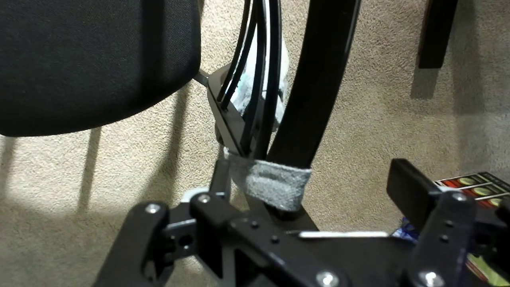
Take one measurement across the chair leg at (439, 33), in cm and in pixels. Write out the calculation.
Physical size ~ 8.9 cm
Opposite edges: (422, 30), (449, 36)
Size in pixels = sqrt((449 - 422)**2 + (36 - 30)**2) = 28 px
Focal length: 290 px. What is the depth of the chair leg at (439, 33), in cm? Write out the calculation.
Depth = focal length * physical size / size in pixels = 290 * 8.9 / 28 = 92.2 cm
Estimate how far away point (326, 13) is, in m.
0.156
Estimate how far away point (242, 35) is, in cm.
35.4
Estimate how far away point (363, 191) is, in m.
1.210
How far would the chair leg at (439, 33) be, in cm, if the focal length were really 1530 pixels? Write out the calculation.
Depth = focal length * physical size / size in pixels = 1530 * 8.9 / 28 = 486.3 cm
